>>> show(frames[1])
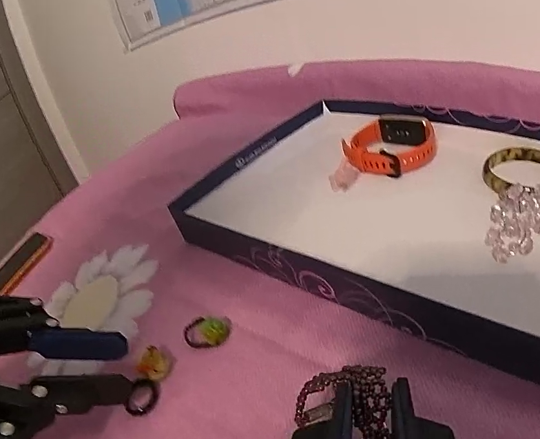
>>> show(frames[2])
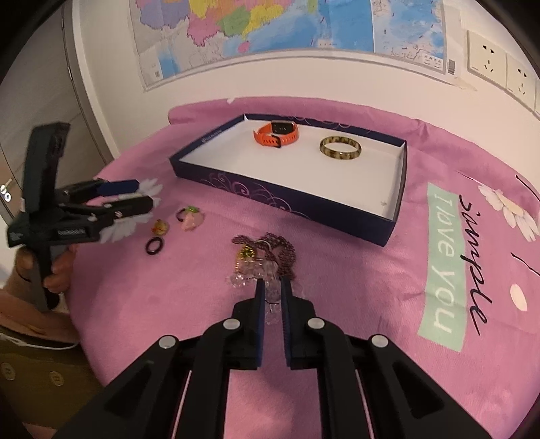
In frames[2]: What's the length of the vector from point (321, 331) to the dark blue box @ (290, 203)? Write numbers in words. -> fourteen centimetres
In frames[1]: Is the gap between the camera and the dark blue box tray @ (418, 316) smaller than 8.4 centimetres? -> no
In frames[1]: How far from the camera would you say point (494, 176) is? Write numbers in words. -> twenty-three centimetres
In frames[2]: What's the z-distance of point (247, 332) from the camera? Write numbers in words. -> eight centimetres
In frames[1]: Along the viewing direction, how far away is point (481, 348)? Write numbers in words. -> fourteen centimetres
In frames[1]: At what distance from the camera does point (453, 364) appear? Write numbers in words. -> fifteen centimetres
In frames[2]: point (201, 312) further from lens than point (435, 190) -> no
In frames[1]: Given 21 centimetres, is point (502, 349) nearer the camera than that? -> yes
